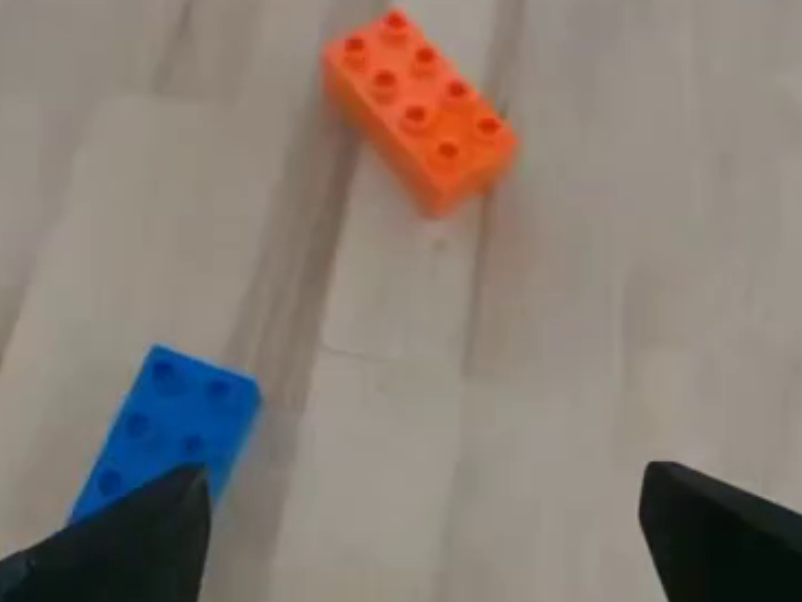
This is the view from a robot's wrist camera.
Looking at this photo, which side of the orange block located at 438,132 holds the blue block located at 185,420, left or right? Left.
Discarding the one that sits lower in the picture, which of the orange block located at 438,132 or the blue block located at 185,420 is kept? The orange block.
Scanning the photo from top to bottom, do you reach the orange block located at 438,132 before the blue block located at 185,420? Yes.
